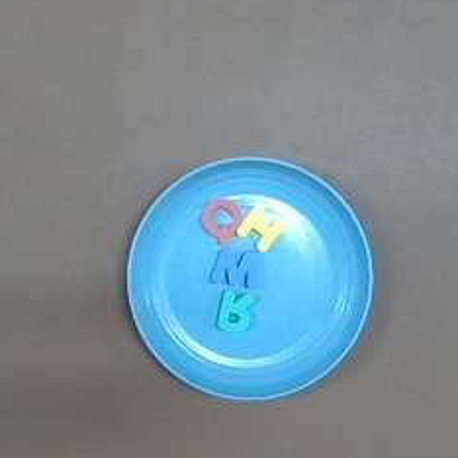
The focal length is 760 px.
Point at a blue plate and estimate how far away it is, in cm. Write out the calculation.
Location: (310, 333)
Edge pixels: (128, 278), (372, 278)
Size in pixels = 372 - 128 = 244 px
True size ~ 19.8 cm
Depth = focal length * true size / size in pixels = 760 * 19.8 / 244 = 61.7 cm
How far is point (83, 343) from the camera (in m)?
0.641
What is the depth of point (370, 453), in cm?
64.0
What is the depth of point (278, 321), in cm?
63.0
